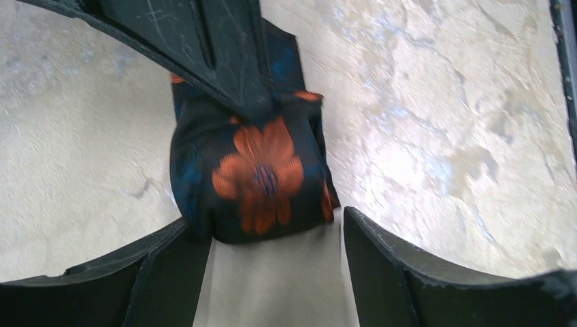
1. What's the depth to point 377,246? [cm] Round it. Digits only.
9
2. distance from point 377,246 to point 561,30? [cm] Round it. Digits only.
24
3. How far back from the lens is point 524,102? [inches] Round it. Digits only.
8
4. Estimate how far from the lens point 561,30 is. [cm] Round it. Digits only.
21
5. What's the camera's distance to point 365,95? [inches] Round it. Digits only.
7
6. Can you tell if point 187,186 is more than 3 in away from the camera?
Yep
